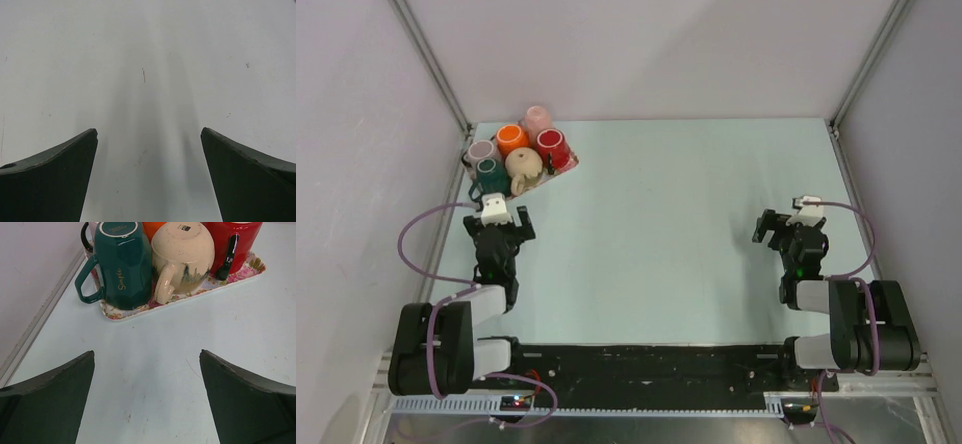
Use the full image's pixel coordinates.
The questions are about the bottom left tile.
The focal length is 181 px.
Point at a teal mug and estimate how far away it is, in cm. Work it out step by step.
Pixel: (122, 266)
Edges: (83, 266), (151, 266)
Span in the image = 151 - 83 = 68 px
Actual span ≈ 9.2 cm
Depth = focal length · actual span / span in the image = 181 · 9.2 / 68 = 24.5 cm
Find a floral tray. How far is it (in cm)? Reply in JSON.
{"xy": [247, 268], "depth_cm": 33.4}
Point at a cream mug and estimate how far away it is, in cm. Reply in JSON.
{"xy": [183, 254], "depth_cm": 23.9}
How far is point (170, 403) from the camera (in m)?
0.22
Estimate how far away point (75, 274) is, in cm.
34.5
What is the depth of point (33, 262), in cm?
33.5
